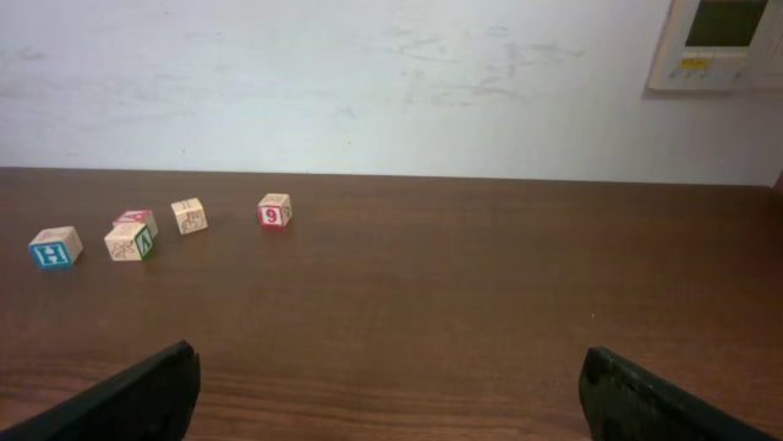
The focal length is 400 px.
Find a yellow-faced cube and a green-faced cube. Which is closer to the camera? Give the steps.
Yellow-faced cube: pixel (189, 210), depth: about 46.3 cm
Green-faced cube: pixel (129, 239), depth: about 40.9 cm
Compare the depths: 40.9 < 46.3
Closer to the camera: green-faced cube
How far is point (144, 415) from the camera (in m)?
0.075
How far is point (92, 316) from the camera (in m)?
0.350
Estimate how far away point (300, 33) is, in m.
0.535
